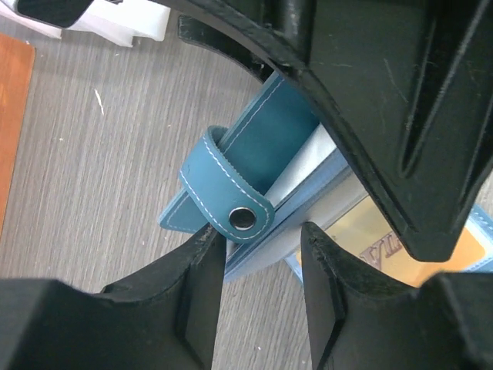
Q: Is the tan credit card right of the gripper or left of it?
A: Hmm, right.
Q: What's the approach-axis offset to the tan credit card from the fingertips?
A: Estimated 16 mm.
